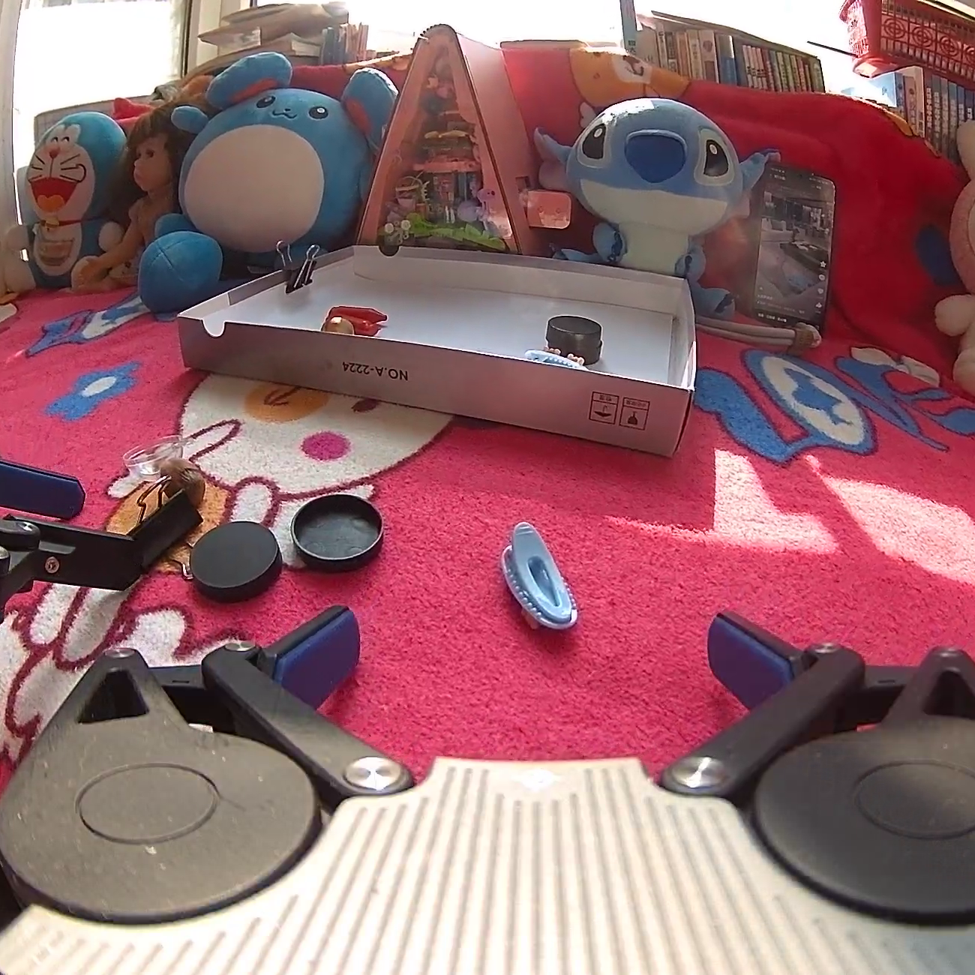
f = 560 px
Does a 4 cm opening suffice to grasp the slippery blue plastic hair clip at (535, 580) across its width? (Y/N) Y.
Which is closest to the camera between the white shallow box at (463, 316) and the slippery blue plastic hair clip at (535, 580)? slippery blue plastic hair clip
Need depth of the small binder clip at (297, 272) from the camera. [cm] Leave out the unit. 39
